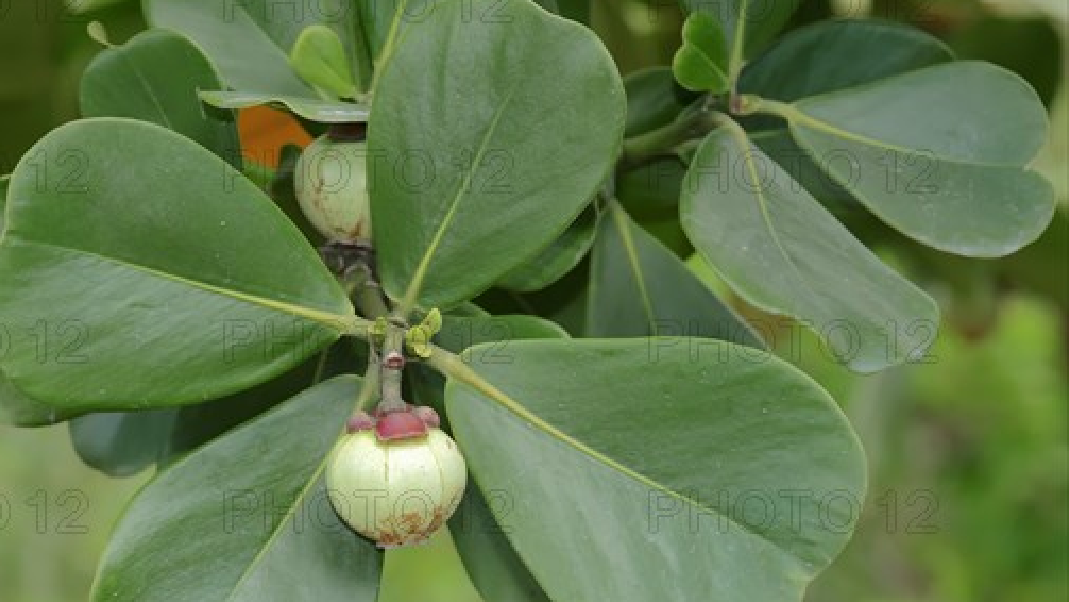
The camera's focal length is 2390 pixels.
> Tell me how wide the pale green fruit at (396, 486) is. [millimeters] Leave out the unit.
44
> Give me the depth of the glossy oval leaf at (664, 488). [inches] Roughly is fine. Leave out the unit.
30
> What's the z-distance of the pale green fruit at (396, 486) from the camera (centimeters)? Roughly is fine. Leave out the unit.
74
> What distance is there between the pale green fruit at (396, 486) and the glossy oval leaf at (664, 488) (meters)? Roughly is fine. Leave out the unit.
0.09
